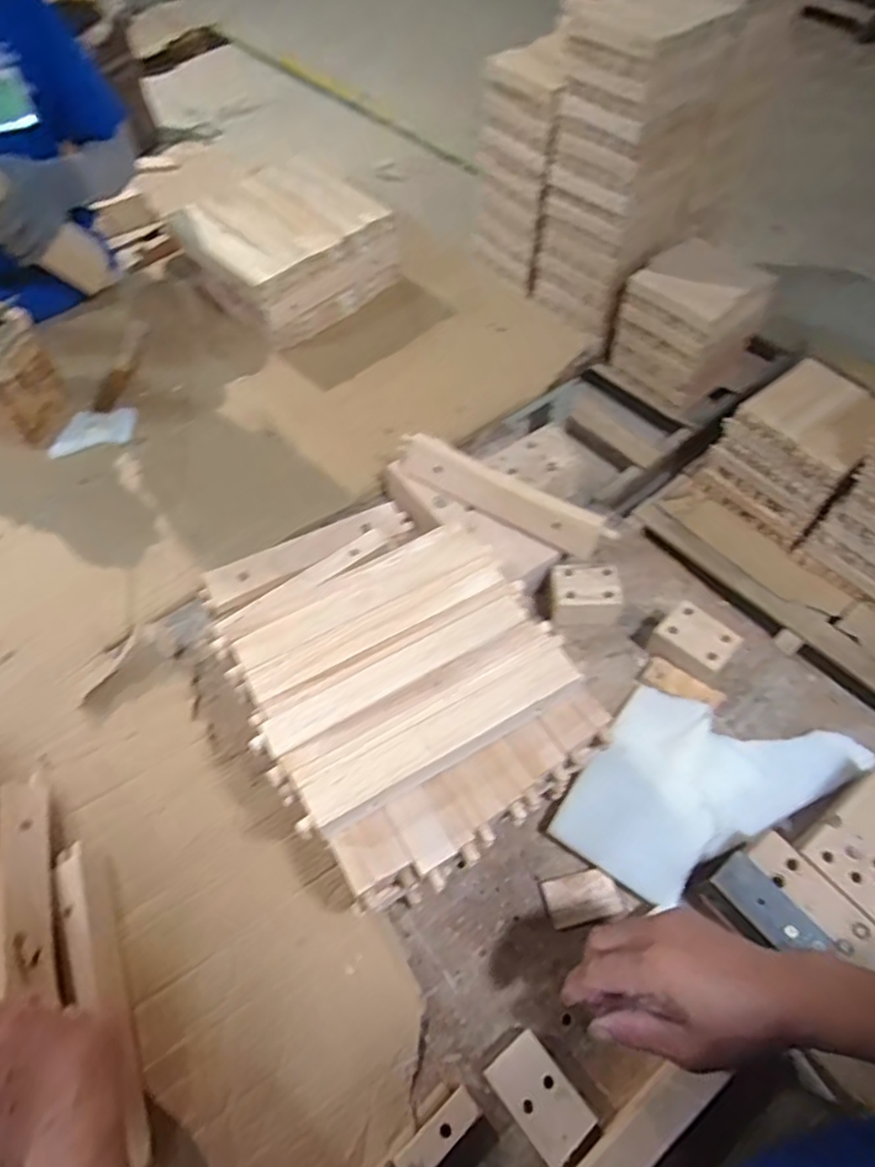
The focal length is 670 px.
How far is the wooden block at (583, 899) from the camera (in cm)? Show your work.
Edge pixels: (545, 910), (621, 891)
True span: about 7.2 cm
Span in pixels = sqrt((621 - 545)^2 + (910 - 891)^2) = 78 px
Depth = focal length * true span / span in pixels = 670 * 7.2 / 78 = 61.8 cm
